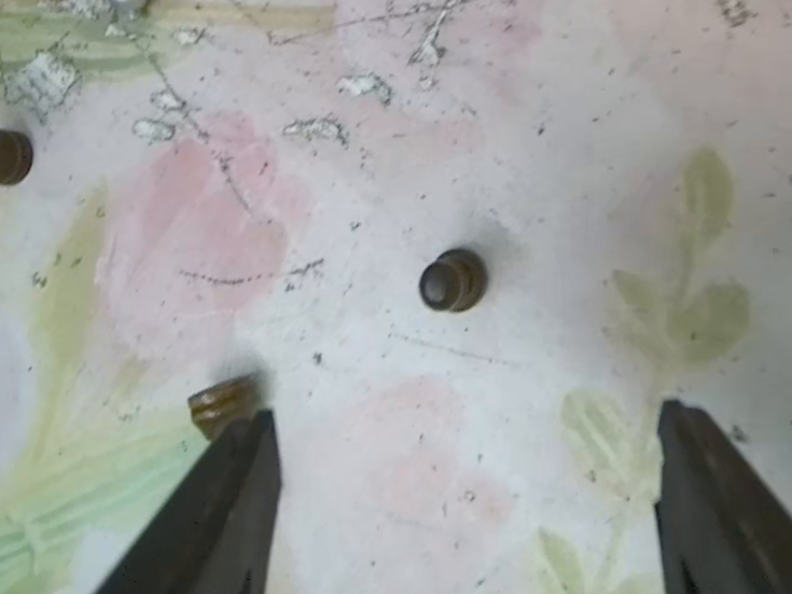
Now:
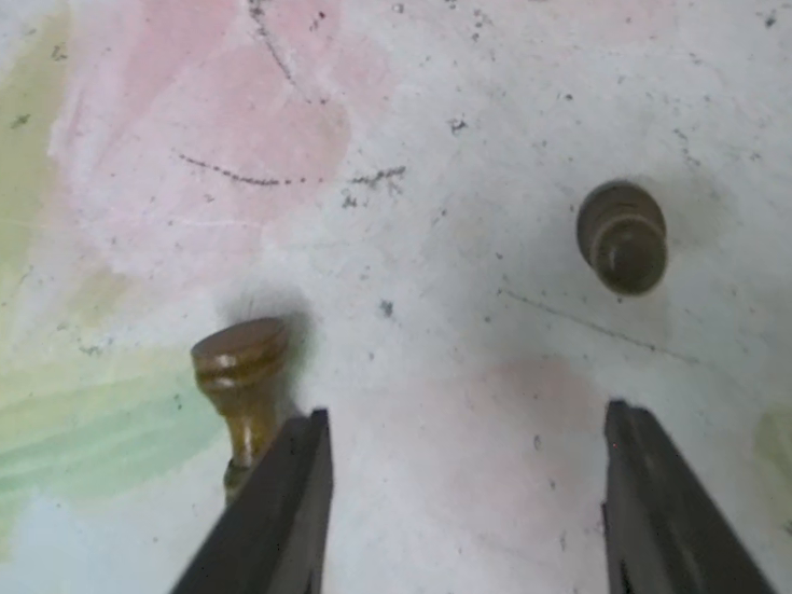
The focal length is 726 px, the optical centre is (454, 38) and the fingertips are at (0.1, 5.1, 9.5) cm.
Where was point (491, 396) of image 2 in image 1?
[389, 410]
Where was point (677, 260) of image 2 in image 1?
[499, 297]
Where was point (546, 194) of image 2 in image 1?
[414, 264]
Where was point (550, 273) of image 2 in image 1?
[420, 317]
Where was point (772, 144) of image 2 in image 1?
[550, 211]
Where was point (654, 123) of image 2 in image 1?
[477, 206]
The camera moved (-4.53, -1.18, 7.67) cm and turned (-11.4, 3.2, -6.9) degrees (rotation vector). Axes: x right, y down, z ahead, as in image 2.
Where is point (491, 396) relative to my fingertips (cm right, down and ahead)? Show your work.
Match in image 1: (389, 410)
Lens distortion: small
With the camera's turn undone = (389, 410) rotated by (11.4, -3.2, 6.9) degrees = (321, 233)
Parallax in x = 321 - 491 = -170 px
Pixels from centre = 321 - 454 = -133 px
Depth = (focal length * move right - pixels from centre * move ahead) / parallax = (726 * (-4.53) - (-133) * 7.67) / (-170) = (-3288.78 - (-1020.11)) / (-170) = -2268.67 / (-170) = 13.3 cm
Right of the camera ~ 0.7 cm
Down from the camera ~ 6.2 cm
From the fingertips = (right, down, depth) - fingertips = (0.7, 6.2, 13.3) - (0.1, 5.1, 9.5) = (0.6, 1.1, 3.8) cm
Would the fingertips close on that exact spot? no
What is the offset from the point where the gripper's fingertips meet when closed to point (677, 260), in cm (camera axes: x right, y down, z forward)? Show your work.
Match in image 1: (499, 297)
Lens distortion: small
With the camera's turn undone = (499, 297) rotated by (11.4, -3.2, 6.9) degrees = (436, 144)
Parallax in x = 436 - 677 = -241 px
Pixels from centre = 436 - 454 = -18 px
Depth = (focal length * move right - pixels from centre * move ahead) / parallax = (726 * (-4.53) - (-18) * 7.67) / (-241) = (-3288.78 - (-138.06)) / (-241) = -3150.72 / (-241) = 13.1 cm
Right of the camera ~ 4.0 cm
Down from the camera ~ 3.7 cm
From the fingertips = (right, down, depth) - fingertips = (4.0, 3.7, 13.1) - (0.1, 5.1, 9.5) = (3.9, -1.4, 3.6) cm
Would the fingertips close on that exact spot? no
